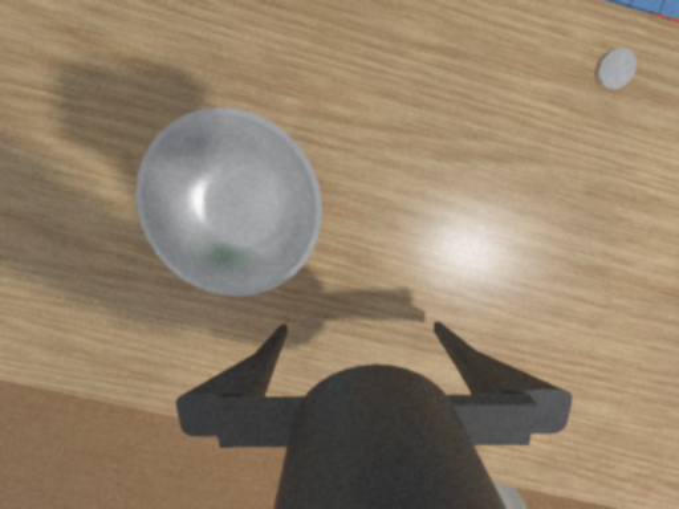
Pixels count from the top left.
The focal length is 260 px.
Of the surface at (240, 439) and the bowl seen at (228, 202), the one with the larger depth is the bowl seen at (228, 202).
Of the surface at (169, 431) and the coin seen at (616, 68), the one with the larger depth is the surface at (169, 431).
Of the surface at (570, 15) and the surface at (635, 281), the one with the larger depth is the surface at (635, 281).
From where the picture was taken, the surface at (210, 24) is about 14.1 cm away.
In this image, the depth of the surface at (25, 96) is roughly 14.8 cm.
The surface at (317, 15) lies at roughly 14.0 cm from the camera.
